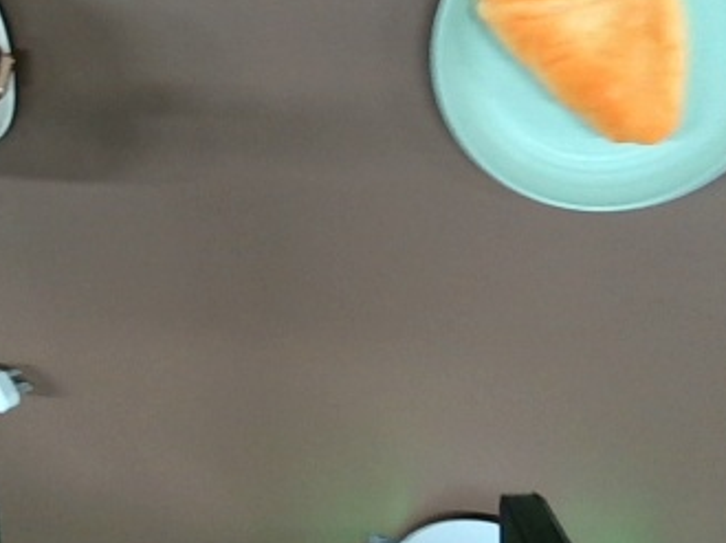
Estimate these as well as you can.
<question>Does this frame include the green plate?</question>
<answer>yes</answer>
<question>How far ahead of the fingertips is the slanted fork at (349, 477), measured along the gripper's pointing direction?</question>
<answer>There isn't a slanted fork in this view.</answer>
